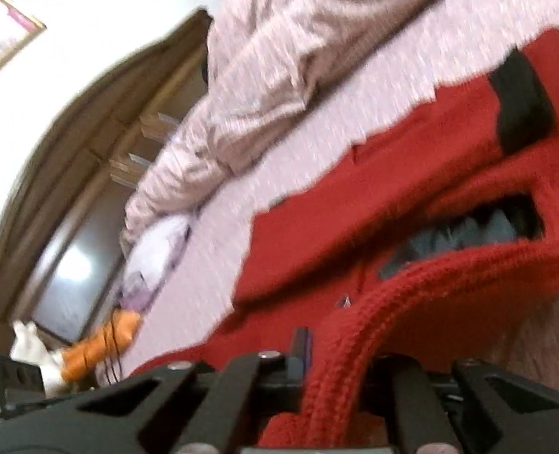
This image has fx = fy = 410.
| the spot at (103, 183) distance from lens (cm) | 152 |
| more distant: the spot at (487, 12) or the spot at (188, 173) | spot at (188, 173) |
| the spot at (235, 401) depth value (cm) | 7 |
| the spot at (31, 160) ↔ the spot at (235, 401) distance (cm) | 169 |
